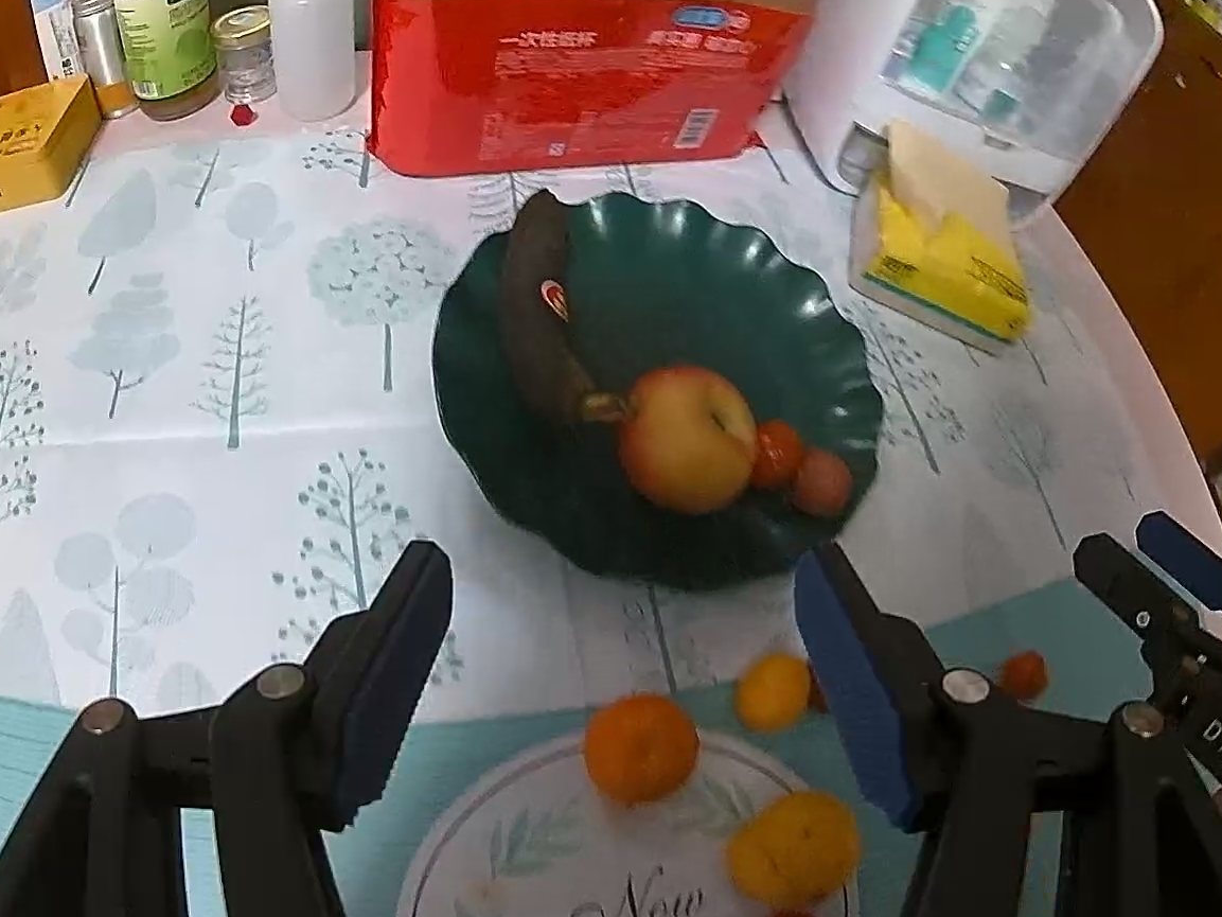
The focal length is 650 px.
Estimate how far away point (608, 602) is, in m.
0.283
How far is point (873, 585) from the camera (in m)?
0.314
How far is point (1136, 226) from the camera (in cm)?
144.8
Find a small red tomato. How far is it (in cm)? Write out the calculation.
Pixel: (775, 439)
Edges: (774, 489), (782, 422)
Apparent size = √((782 − 774)² + (489 − 422)²) = 67 px
True size ≈ 3.3 cm
Distance = focal length × true size / apparent size = 650 × 3.3 / 67 = 32.0 cm
